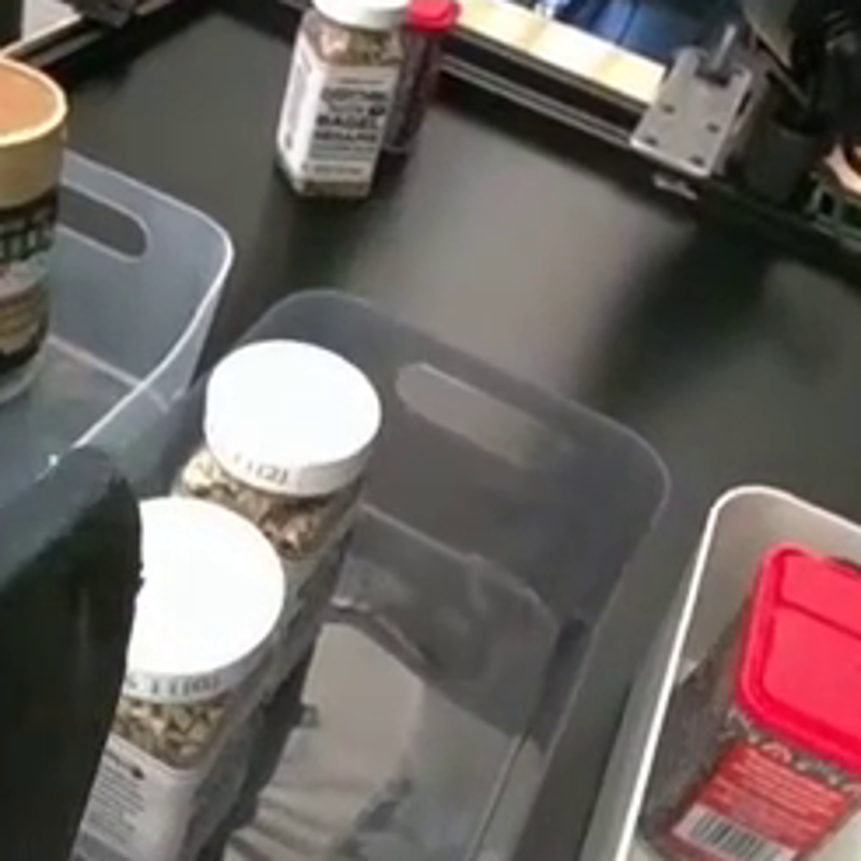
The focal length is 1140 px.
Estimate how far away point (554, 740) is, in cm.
36.7
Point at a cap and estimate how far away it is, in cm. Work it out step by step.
Location: (208, 600)
Opposite edges: (198, 698), (217, 506)
Size in pixels = √((217 - 198)² + (698 - 506)²) = 193 px
True size ≈ 4.3 cm
Distance from the camera = focal length · true size / size in pixels = 1140 · 4.3 / 193 = 25.4 cm
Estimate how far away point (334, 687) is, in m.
0.374
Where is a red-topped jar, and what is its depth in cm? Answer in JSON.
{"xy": [792, 719], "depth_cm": 30.2}
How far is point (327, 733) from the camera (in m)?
0.362
